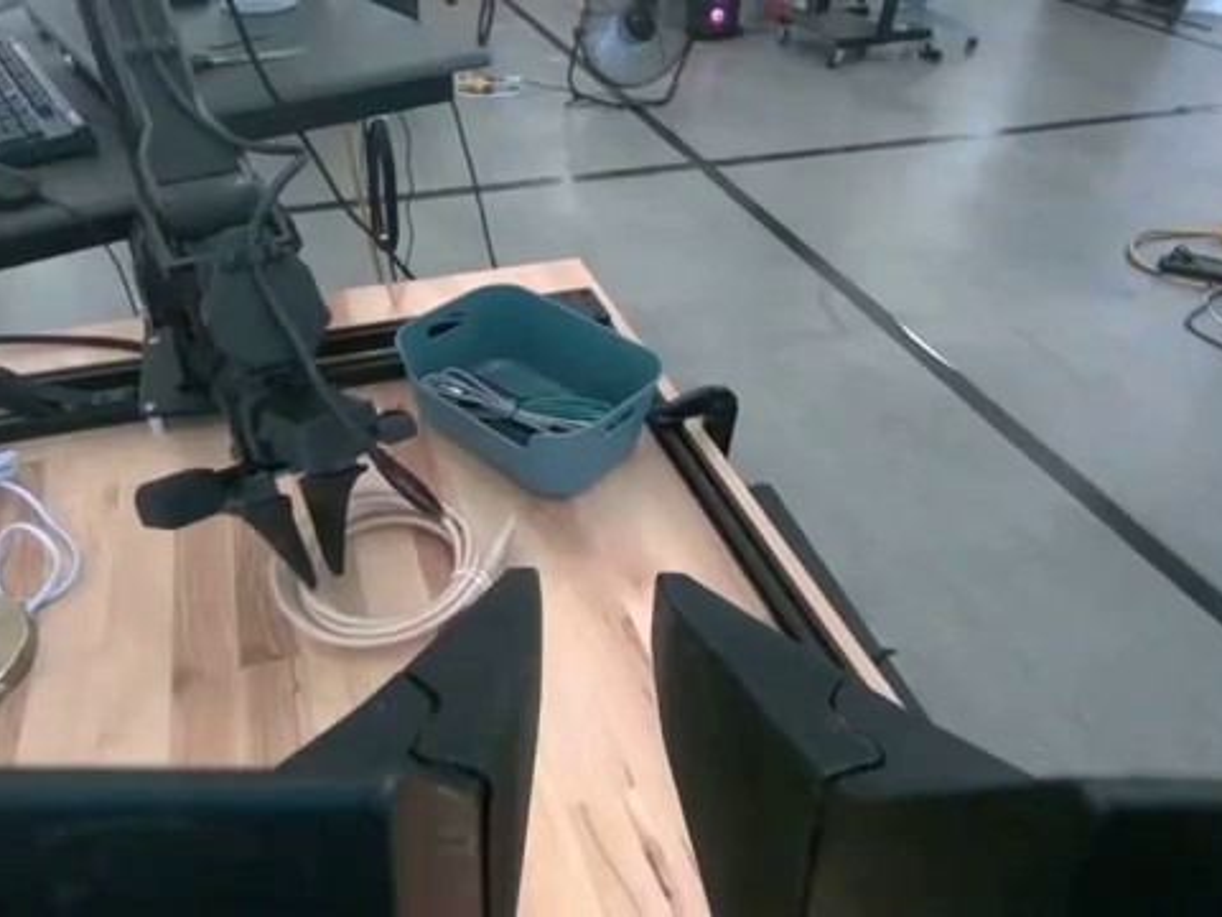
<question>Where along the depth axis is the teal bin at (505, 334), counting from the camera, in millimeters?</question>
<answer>766 mm.</answer>
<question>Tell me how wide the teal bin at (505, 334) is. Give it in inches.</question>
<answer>8.8 in.</answer>
